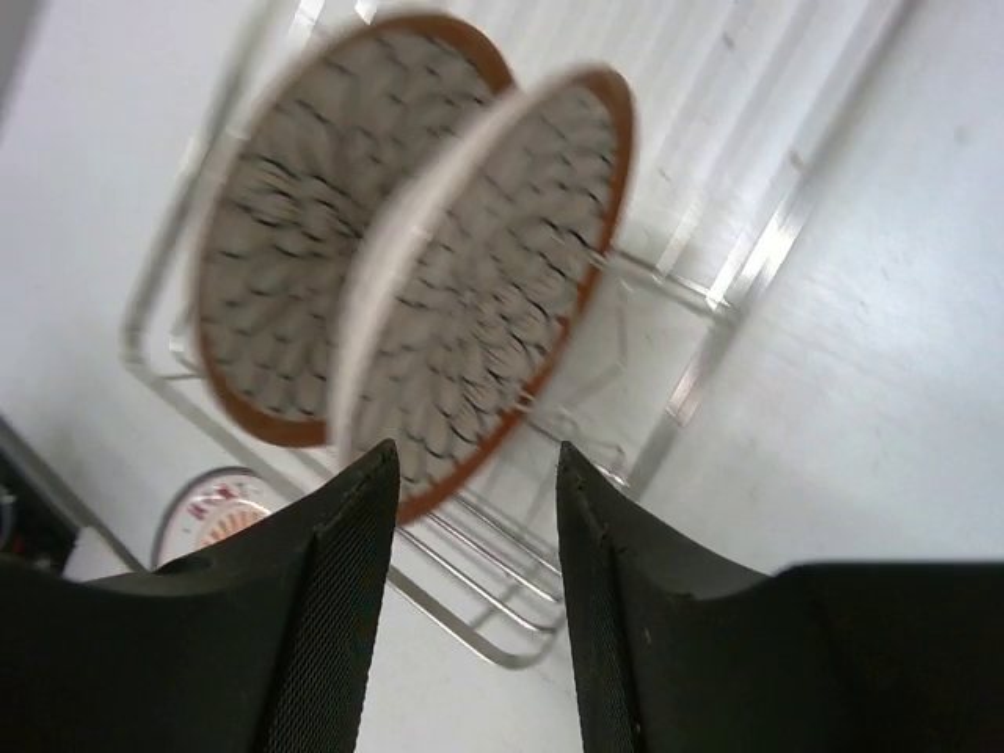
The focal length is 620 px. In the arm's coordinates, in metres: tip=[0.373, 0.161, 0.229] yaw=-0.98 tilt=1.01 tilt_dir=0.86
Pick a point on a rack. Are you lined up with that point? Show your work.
Rack: at (476, 563)
Spot straight below the gripper: (643, 439)
Error right in the image ≈ -0.105 m
Error up in the image ≈ -0.079 m
Image right, in the arm's axes = (cos(yaw), sin(yaw)) = (cos(-0.98), sin(-0.98)) = (0.557, -0.830)
Image up, in the arm's axes = (-sin(yaw), cos(yaw)) = (0.830, 0.557)
Move = error right · image right + error up · image up = -0.105 · (0.557, -0.830) + (-0.079) · (0.830, 0.557) = (-0.124, 0.043) m
New position = tip + move = (0.373, 0.161) + (-0.124, 0.043) = (0.249, 0.204) m
Length of the move = √((-0.124)² + 0.043²) = 0.131 m
Lined up (within 0.02 m)? 0.131 ≥ 0.02, so no
